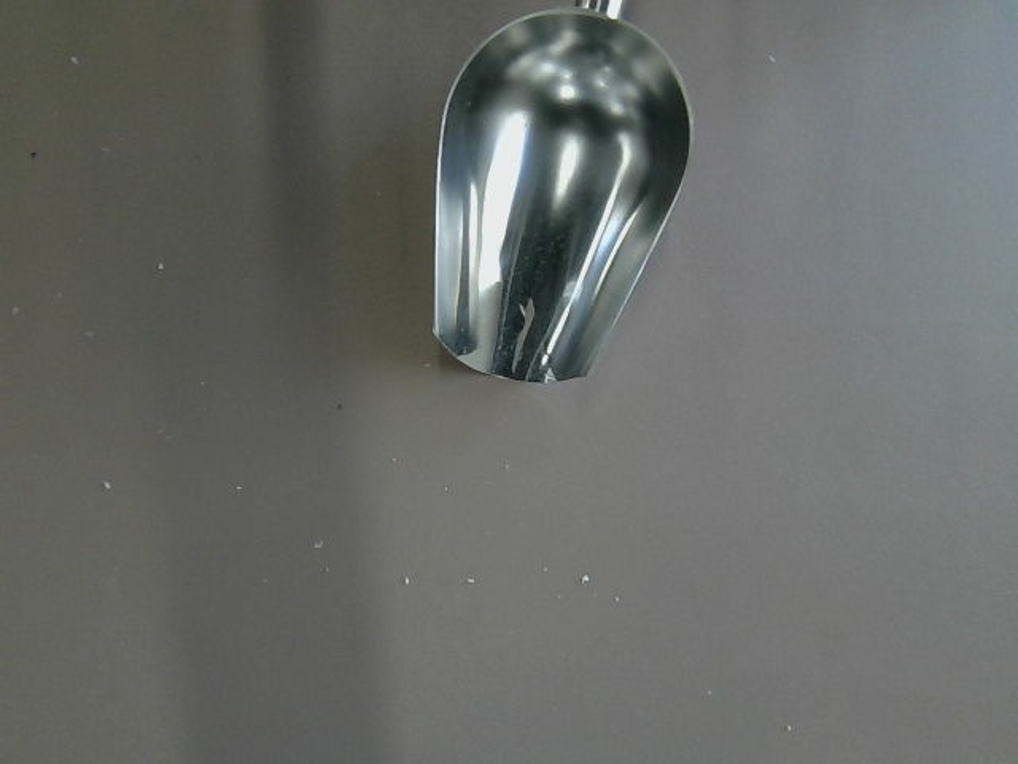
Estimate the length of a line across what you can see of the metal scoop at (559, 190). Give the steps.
True size ≈ 9.7 cm
Edge pixels: (437, 186), (678, 195)
Size in pixels = √((678 - 437)² + (195 - 186)²) = 241 px
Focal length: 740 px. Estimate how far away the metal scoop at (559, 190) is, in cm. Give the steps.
Depth = focal length · true size / size in pixels = 740 · 9.7 / 241 = 29.8 cm
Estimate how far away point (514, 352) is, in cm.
31.3
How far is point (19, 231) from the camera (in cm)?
31.4
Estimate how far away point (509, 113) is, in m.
0.29
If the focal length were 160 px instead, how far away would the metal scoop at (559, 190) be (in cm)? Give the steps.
Depth = focal length · true size / size in pixels = 160 · 9.7 / 241 = 6.4 cm
